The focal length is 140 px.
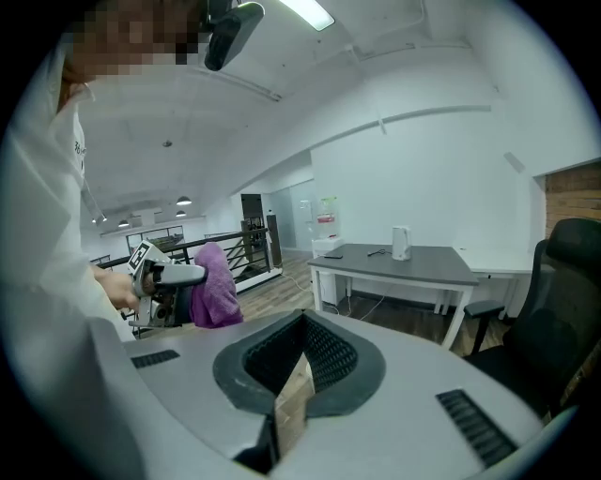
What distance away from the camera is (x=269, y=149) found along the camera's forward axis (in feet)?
7.557

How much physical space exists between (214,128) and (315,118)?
255.7cm

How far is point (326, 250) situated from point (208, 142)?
13.464 feet

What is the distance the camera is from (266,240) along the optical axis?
9.252 feet

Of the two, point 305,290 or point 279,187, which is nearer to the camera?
point 305,290

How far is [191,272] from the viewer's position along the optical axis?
0.574ft

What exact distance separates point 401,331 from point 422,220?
1.110 metres

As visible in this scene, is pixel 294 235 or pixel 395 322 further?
pixel 294 235

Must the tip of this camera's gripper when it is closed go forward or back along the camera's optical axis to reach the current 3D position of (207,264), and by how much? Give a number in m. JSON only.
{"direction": "forward", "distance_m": 0.088}

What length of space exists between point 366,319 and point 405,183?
1.497 metres

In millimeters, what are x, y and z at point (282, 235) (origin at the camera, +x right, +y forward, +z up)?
(-806, 5482, 203)

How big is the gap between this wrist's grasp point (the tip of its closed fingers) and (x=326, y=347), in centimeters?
3.9

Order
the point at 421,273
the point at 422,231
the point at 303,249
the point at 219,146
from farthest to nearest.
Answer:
1. the point at 303,249
2. the point at 219,146
3. the point at 422,231
4. the point at 421,273

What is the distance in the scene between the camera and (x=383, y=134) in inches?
47.03

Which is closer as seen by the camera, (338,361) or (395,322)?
(338,361)

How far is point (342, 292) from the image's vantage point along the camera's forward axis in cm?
177.8

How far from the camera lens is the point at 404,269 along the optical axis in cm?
83.2

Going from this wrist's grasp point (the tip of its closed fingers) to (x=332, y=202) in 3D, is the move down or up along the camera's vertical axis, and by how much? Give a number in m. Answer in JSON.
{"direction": "up", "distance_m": 0.510}

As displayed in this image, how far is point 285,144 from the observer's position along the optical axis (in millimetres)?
2053

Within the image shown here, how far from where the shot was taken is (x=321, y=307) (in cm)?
129.8

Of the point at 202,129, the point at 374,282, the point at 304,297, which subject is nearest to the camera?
the point at 374,282

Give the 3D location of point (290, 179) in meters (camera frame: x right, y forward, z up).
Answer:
(-0.416, 4.595, 2.106)

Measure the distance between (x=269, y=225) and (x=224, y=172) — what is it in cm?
247.3

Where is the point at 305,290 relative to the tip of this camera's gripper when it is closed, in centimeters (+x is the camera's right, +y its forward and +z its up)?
(5.3, 210.8, -74.4)

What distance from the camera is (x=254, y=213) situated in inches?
201.01

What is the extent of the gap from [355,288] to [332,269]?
0.984 meters

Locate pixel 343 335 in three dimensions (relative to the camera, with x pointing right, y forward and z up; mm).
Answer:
(23, 71, -54)
